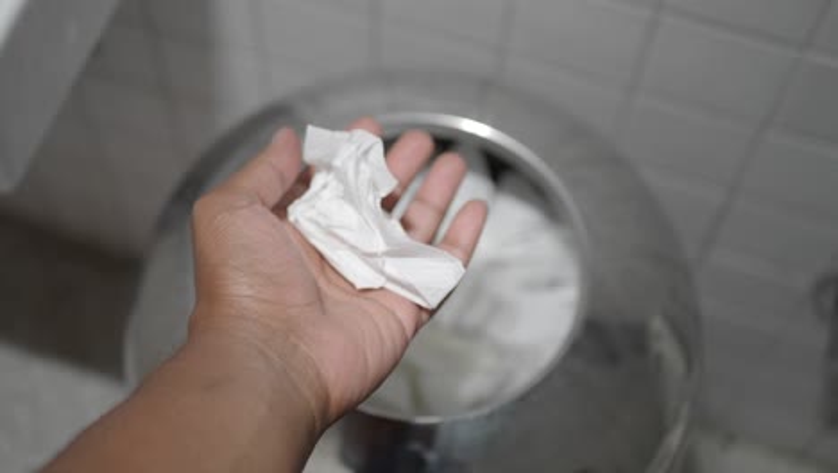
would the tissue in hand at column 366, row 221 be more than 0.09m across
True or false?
False.
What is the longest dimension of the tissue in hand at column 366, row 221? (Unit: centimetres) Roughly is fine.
11cm.
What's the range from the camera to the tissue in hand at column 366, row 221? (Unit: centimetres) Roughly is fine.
68cm.
